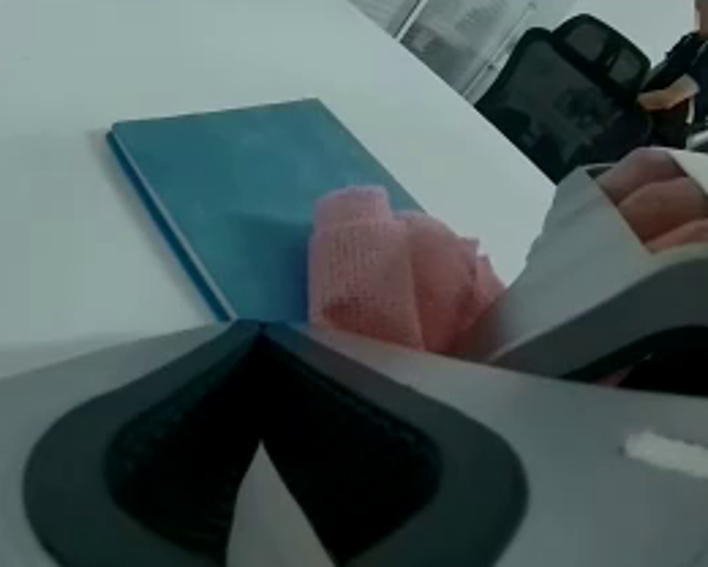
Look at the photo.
What is the direct line distance between the spot at pixel [605, 194] and the cloth at [388, 271]? In centimeters, please. Just the number.
7.2
How far away from the viewer does the spot at pixel [605, 194] sit? In centimeters, please. Just the number.
12.4
In this picture, how far from the camera is the cloth at [388, 271]? In centimeters, please. Just the number.
14.0
Who is nearer to the camera, the notebook at [251, 200] or the spot at pixel [107, 312]?
spot at pixel [107, 312]
Which lies at the greater depth: the spot at pixel [540, 279] or the spot at pixel [232, 192]?
spot at pixel [232, 192]
